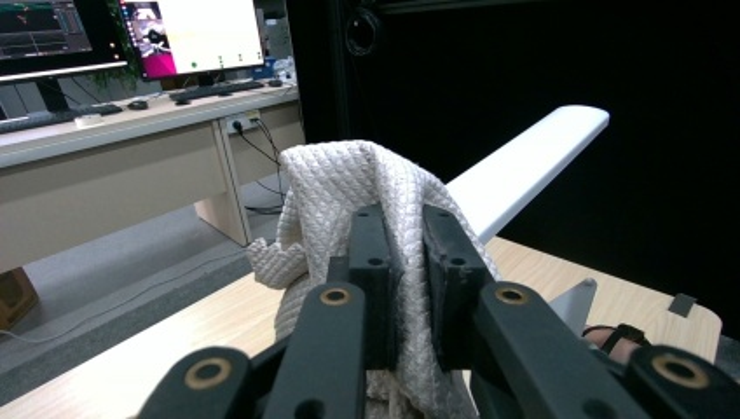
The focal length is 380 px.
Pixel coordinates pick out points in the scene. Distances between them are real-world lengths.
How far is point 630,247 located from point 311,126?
1.30 m

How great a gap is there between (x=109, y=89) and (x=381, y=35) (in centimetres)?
266.5

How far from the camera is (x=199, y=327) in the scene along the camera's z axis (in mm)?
554

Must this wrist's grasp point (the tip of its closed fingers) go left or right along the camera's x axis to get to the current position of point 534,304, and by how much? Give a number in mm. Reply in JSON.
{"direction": "right", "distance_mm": 20}

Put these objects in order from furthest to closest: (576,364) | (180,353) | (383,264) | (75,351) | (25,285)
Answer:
(25,285)
(75,351)
(180,353)
(383,264)
(576,364)

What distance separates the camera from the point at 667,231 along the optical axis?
1.09m

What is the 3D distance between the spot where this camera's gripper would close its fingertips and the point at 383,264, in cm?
3.6

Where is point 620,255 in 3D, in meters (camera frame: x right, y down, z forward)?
(0.808, 0.146, 1.210)

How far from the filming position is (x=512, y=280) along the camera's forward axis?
0.60 m

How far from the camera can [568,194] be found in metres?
1.25

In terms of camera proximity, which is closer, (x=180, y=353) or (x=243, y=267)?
(x=180, y=353)

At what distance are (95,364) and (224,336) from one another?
169mm

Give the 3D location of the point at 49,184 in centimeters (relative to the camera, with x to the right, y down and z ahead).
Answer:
(-113.6, -9.3, 133.2)

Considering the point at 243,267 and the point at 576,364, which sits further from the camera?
the point at 243,267

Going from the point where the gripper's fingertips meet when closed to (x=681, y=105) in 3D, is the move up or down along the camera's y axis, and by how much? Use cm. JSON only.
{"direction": "up", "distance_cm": 27.8}

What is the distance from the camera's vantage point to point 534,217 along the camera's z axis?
136.1cm

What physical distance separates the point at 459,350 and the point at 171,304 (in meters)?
1.81

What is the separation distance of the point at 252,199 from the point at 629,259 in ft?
6.54

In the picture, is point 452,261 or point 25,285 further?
point 25,285

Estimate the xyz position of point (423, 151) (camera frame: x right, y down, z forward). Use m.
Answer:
(0.224, -0.248, 1.581)

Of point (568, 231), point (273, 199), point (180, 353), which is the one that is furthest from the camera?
point (273, 199)

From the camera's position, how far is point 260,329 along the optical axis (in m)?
0.54

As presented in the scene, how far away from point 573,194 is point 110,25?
2.02m

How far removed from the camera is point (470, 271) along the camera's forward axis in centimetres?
7.7

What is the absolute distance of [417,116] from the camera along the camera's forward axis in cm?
153.2

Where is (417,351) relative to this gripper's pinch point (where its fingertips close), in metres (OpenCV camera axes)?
(0.001, 0.024, -0.030)

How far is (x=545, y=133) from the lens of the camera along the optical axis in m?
0.24
